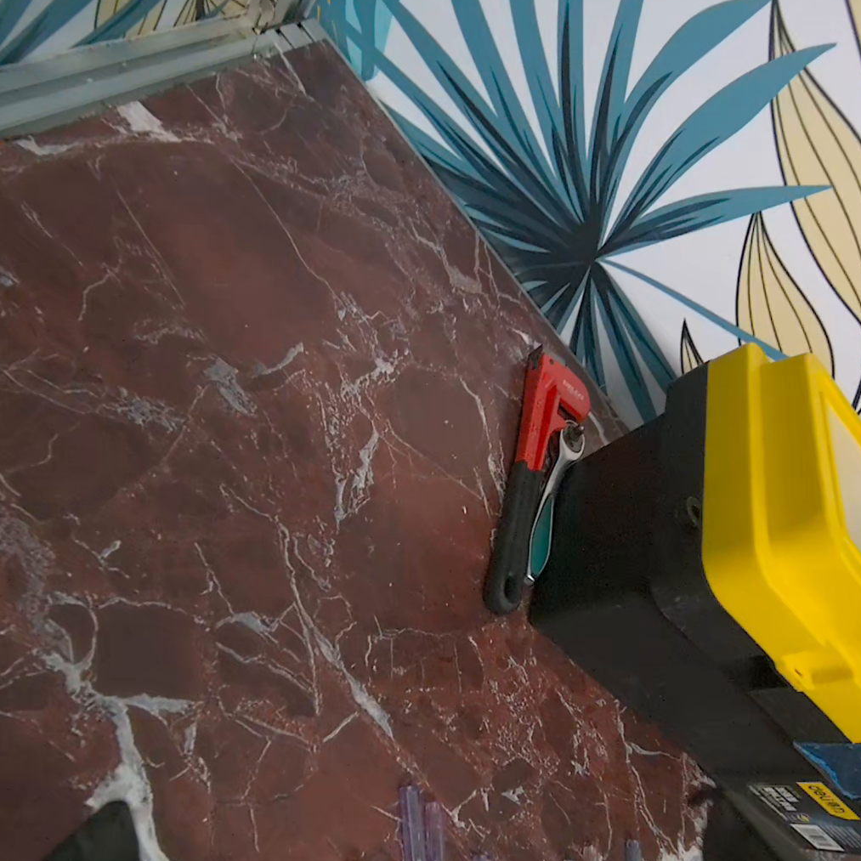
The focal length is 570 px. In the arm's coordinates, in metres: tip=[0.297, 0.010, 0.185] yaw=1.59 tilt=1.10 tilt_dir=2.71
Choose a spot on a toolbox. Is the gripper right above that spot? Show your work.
Toolbox: pixel (753, 585)
Spot straight below the gripper: (123, 807)
Offset right in the picture: about 0.204 m
Offset up in the picture: about 0.083 m
Picture right, in the arm's axes = (cos(yaw), sin(yaw)) = (cos(1.59), sin(1.59)) = (-0.019, 1.000)
Picture up, in the arm's axes = (-sin(yaw), cos(yaw)) = (-1.000, -0.019)
Move = offset right * picture right + offset up * picture up = 0.204 * (-0.019, 1.000) + 0.083 * (-1.000, -0.019) = (-0.087, 0.202) m
New position = tip + move = (0.297, 0.010) + (-0.087, 0.202) = (0.210, 0.212) m
Length of the move = sqrt((-0.087)^2 + 0.202^2) = 0.220 m
Lined up (within 0.02 m)? 0.220 >= 0.02, so no
